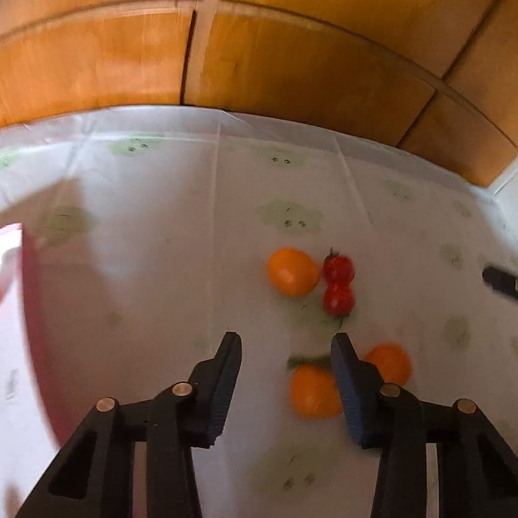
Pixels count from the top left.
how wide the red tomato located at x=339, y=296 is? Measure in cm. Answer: ~2.6cm
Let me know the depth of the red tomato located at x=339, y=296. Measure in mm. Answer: ~203mm
